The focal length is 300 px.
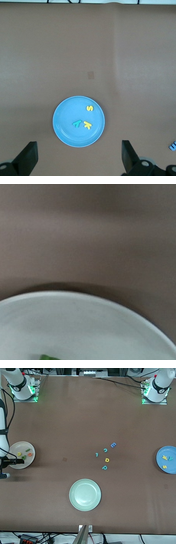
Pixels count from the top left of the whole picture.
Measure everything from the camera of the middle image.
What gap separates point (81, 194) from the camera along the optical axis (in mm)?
202

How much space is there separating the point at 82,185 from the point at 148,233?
5.5 centimetres

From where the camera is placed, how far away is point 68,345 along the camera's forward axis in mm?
241

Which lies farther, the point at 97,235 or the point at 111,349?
the point at 111,349

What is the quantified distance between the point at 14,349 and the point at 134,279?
115 mm

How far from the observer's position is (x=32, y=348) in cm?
24.4

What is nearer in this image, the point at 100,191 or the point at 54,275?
the point at 100,191

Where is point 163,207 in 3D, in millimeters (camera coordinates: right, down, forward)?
(48, -42, 202)

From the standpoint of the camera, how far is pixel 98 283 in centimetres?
22.4

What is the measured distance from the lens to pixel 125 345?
0.236 metres

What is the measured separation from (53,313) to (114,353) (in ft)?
0.187

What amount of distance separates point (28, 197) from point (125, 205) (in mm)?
67

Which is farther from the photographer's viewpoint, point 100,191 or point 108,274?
point 108,274

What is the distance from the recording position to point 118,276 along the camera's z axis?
221 millimetres

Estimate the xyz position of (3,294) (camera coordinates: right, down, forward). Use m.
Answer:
(-0.069, 0.018, 0.234)

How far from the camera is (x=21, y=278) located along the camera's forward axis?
0.228 m

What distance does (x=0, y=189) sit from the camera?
20.4 centimetres
